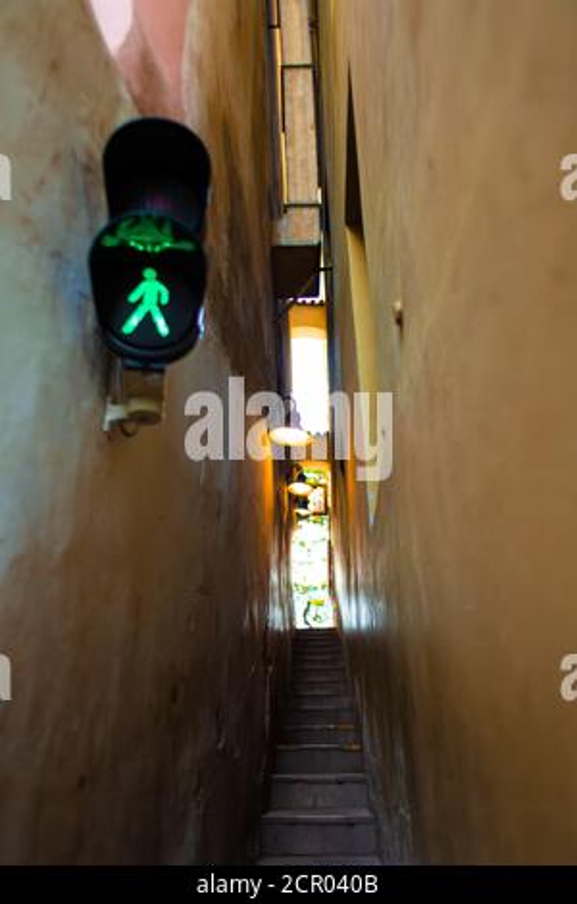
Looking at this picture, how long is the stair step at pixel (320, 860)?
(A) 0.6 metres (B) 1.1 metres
A
